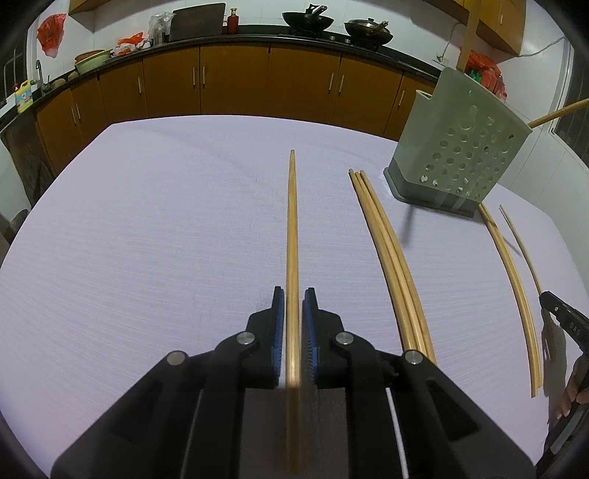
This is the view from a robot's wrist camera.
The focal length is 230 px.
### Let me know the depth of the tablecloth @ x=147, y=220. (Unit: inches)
Approximately 6.2 inches.

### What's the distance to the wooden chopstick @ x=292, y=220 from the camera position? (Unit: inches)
Approximately 6.9 inches.

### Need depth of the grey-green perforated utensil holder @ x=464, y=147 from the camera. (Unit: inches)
Approximately 6.1 inches.

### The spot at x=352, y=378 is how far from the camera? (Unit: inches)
Approximately 2.3 inches.

